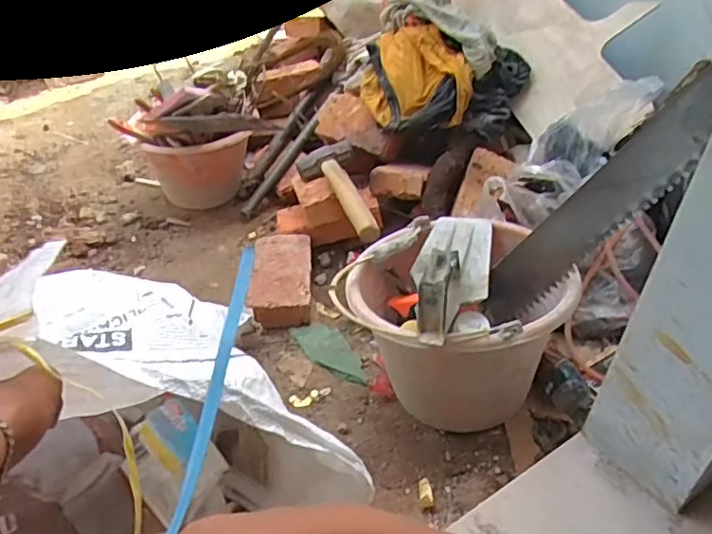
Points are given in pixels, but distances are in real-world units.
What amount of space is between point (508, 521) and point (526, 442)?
17.6 centimetres

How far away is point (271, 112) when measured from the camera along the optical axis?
49.93 inches

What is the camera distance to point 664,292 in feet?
1.707

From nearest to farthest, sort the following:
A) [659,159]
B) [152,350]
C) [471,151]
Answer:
[152,350] < [659,159] < [471,151]

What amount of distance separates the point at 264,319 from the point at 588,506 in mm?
519

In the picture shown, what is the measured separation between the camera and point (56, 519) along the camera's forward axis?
41.0 cm

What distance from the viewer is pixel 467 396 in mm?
714

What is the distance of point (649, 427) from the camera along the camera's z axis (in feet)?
1.920

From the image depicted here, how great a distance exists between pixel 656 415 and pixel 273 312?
54.3 cm

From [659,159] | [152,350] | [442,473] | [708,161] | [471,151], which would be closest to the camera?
[708,161]

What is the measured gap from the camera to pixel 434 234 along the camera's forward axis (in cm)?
81.0

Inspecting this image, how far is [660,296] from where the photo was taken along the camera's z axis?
20.72 inches

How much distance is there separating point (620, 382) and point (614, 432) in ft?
0.211

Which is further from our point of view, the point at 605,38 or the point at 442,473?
the point at 605,38

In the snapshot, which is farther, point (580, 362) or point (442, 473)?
point (580, 362)

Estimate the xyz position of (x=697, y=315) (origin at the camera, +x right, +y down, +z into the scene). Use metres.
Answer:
(0.290, 0.041, 0.503)

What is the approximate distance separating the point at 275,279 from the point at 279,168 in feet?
1.147

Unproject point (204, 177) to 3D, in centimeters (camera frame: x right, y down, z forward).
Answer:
(-29.3, -17.2, 113.9)

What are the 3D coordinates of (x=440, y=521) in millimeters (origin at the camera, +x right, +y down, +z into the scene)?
(96, 287, 668)

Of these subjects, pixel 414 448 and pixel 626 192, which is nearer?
pixel 626 192

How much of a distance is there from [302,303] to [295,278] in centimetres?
5.9

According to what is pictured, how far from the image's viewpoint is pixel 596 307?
88.4cm

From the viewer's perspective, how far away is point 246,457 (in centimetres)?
57.5
